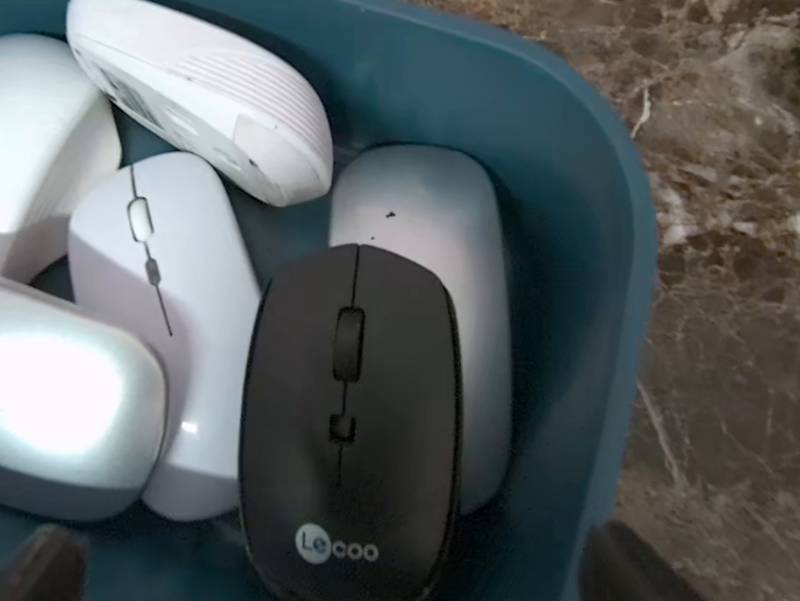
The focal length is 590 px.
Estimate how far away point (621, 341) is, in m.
0.136
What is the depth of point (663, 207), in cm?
21.0
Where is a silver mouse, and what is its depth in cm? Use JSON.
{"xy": [17, 395], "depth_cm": 16.0}
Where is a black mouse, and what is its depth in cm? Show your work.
Position in the image: (349, 461)
Endpoints: (242, 428), (461, 442)
Size in the image = √((461 - 242)² + (442 - 428)²) = 219 px
Actual size ≈ 5.5 cm
Distance = focal length · actual size / size in the image = 590 · 5.5 / 219 = 14.8 cm
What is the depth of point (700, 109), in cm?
21.8
